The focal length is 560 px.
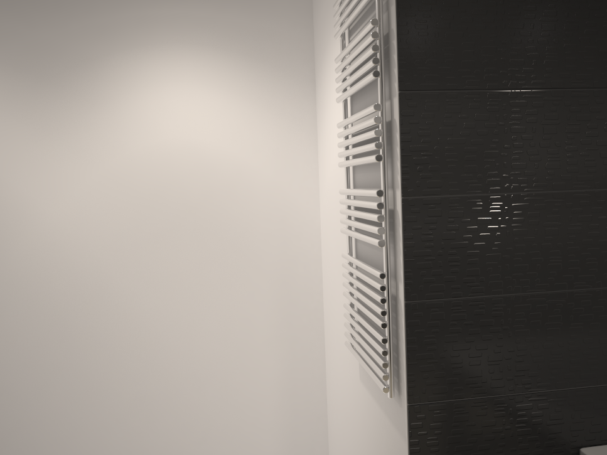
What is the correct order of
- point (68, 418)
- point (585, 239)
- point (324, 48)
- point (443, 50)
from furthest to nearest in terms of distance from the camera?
point (68, 418) > point (324, 48) > point (585, 239) > point (443, 50)

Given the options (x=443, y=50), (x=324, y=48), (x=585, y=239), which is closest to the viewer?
(x=443, y=50)

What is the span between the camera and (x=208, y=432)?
265cm

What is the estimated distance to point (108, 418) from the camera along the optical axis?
2.58 metres

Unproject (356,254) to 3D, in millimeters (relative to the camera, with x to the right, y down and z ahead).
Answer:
(189, 96, 1997)

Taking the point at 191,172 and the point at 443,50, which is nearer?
the point at 443,50

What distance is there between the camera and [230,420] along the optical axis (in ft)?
8.74

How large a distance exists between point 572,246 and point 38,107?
2185 millimetres

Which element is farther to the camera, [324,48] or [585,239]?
[324,48]

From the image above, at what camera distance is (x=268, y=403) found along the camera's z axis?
106 inches

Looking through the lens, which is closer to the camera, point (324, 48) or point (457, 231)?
point (457, 231)

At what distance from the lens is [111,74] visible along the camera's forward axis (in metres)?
2.47

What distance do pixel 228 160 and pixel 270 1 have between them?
77 centimetres

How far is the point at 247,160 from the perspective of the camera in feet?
8.48

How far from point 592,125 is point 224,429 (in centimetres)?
204

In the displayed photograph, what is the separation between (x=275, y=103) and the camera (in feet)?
8.48

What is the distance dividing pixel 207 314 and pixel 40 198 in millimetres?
909

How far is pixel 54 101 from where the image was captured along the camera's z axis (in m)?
2.44

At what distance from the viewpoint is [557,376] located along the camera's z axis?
1.58 metres

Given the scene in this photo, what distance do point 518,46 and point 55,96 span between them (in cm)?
193

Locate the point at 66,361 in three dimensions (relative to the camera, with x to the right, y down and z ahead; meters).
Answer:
(-1.07, 0.61, 2.53)

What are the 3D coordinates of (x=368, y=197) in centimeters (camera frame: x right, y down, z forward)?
(21, -10, 179)

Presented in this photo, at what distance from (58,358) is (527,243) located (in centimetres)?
206
